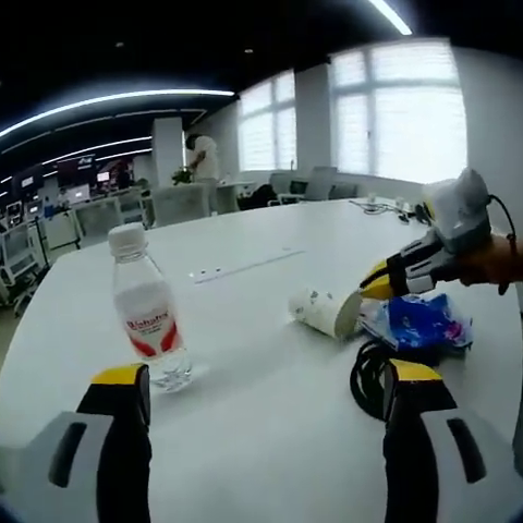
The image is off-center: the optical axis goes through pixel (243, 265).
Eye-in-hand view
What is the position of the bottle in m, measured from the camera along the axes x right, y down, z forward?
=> -0.094, 0.025, 0.168
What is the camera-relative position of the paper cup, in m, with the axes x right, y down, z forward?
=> 0.084, 0.054, 0.267
